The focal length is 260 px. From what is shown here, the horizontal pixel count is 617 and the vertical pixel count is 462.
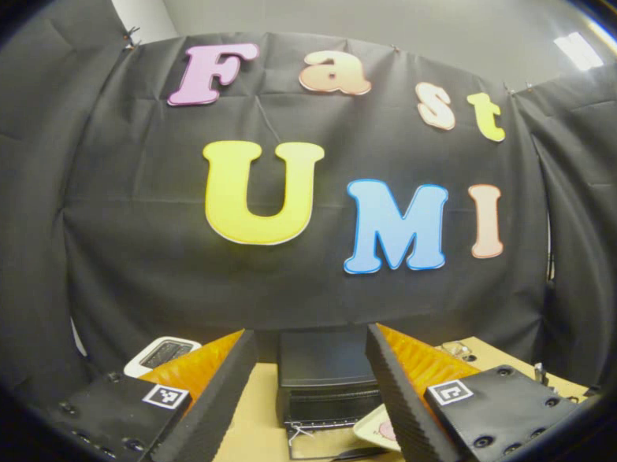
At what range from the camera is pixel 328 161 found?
0.713 meters

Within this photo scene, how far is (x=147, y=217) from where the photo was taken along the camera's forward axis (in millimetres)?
616

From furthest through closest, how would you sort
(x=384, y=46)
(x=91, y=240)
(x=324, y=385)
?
(x=384, y=46) > (x=91, y=240) > (x=324, y=385)

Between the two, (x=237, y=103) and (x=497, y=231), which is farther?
(x=497, y=231)

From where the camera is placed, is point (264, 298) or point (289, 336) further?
point (264, 298)

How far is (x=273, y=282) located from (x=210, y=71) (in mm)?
827

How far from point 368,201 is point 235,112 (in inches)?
20.29

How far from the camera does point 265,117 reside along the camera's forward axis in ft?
2.260

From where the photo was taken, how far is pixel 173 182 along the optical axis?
63.5cm

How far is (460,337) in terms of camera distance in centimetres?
77.6

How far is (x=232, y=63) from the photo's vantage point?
2.208ft

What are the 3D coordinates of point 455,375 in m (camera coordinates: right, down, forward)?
(0.063, 0.072, 0.078)

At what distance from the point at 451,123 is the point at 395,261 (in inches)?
24.89

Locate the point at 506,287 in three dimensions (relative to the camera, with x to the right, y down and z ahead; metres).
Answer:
(0.827, 0.284, 0.790)

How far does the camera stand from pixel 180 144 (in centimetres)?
64.0

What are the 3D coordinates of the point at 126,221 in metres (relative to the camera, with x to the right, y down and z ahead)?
(-0.532, -0.024, 0.598)

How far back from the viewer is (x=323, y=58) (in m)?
0.709

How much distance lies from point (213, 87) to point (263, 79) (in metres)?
0.171

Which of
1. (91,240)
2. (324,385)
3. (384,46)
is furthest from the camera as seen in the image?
(384,46)

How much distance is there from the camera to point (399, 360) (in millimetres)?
103

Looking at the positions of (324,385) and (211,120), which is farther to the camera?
(211,120)

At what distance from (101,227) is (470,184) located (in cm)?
125.1

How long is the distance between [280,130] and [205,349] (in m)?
0.714
